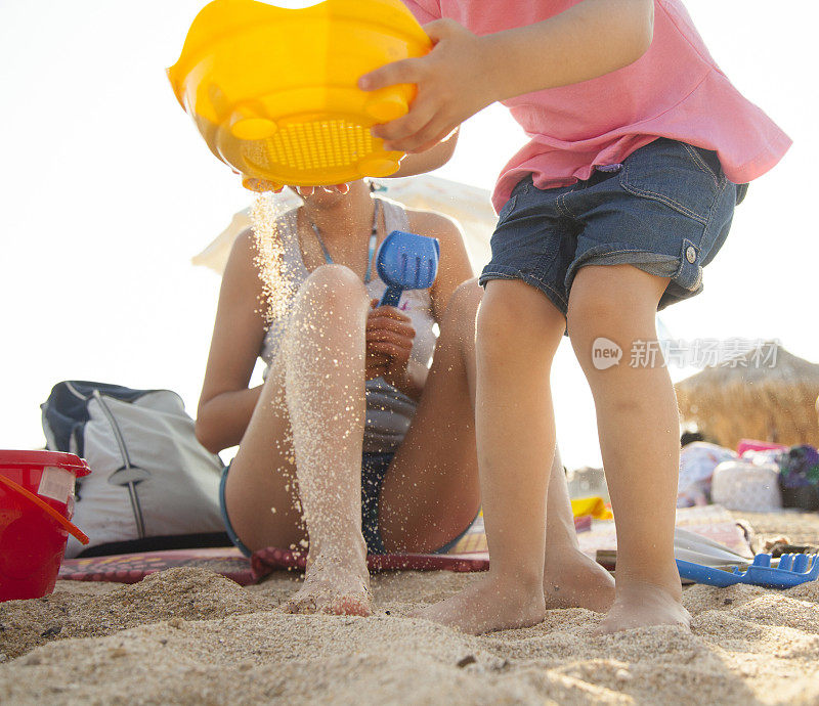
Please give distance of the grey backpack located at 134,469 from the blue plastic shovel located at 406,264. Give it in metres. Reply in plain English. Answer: It's about 0.90 m.
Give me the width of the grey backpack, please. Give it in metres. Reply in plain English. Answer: 0.40 m wide.
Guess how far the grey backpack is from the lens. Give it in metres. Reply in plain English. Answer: Maybe 2.39 m.
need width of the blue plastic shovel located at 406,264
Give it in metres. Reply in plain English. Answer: 0.11 m wide.
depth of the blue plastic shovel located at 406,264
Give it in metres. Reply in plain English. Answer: 1.87 m from the camera.
